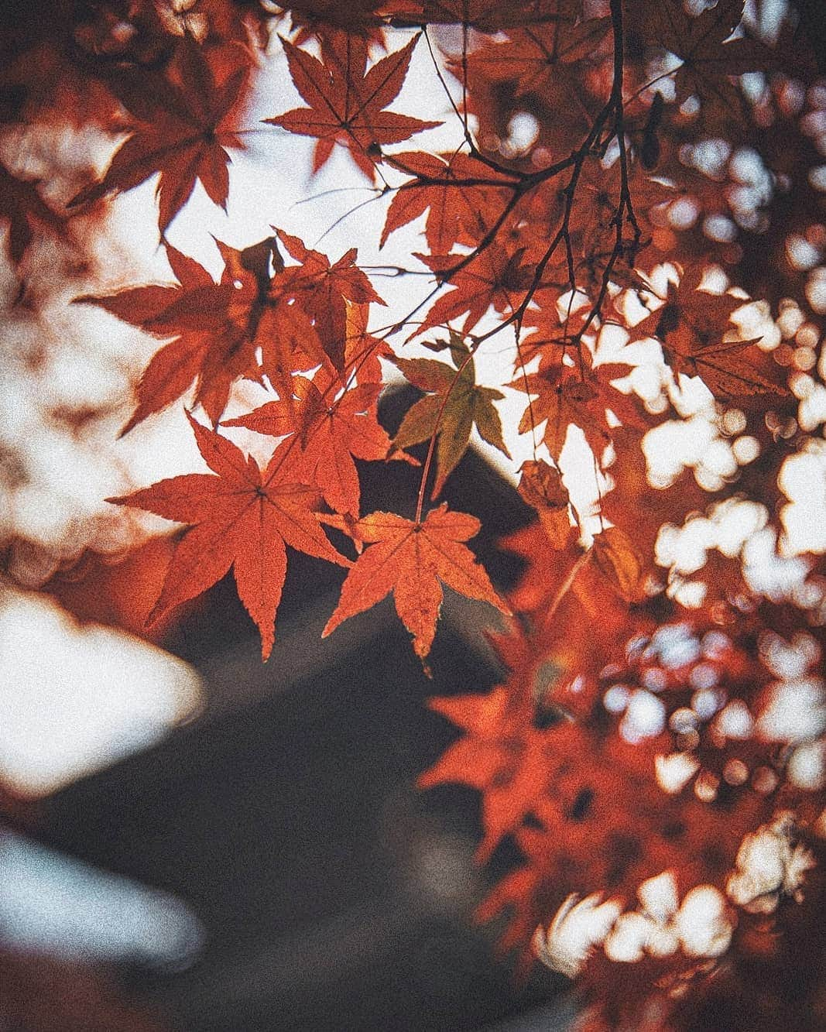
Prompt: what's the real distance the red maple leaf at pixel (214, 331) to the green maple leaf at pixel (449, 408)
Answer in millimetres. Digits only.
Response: 71

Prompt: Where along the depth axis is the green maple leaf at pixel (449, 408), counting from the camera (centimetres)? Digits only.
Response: 21.5

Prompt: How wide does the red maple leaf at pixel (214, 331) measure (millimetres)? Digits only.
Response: 63

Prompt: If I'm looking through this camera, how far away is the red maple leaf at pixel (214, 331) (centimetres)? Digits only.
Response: 19.1

